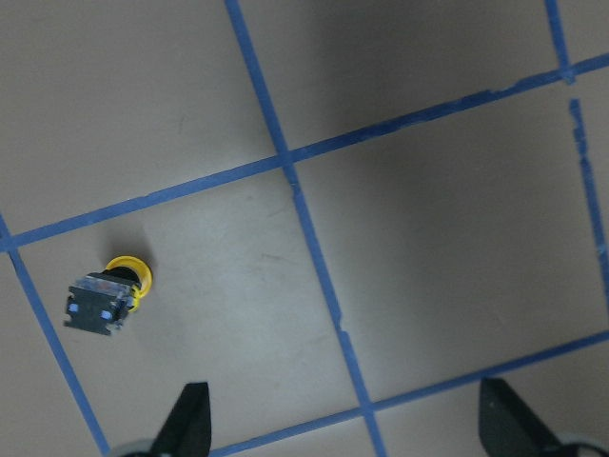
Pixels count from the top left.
Question: Could you estimate how far the point at (155, 273) is from the camera, in centimetres?
Answer: about 34.4 centimetres

Question: Could you estimate how far the point at (320, 237) is from the camera, in centimetres?
Answer: about 34.2 centimetres

Question: Could you estimate how far the point at (126, 169) is from the camera, in centimetres?
Answer: about 32.5 centimetres

Question: Could you estimate how far the point at (396, 42) is from the camera, in centimetres?
Answer: about 31.2 centimetres

Question: Could you estimate how far the point at (343, 178) is from the camera, in centimetres?
Answer: about 33.2 centimetres

Question: Could you estimate how far the point at (305, 157) is from the camera, in centimetres?
Answer: about 32.7 centimetres

Question: Give me the range from the camera to the point at (422, 293). Measure in centimetres.
Answer: about 35.6 centimetres

Question: What's the as-the-crow-flies distance from the point at (343, 178) to the point at (155, 273), in centimetres?
Answer: about 16.3 centimetres

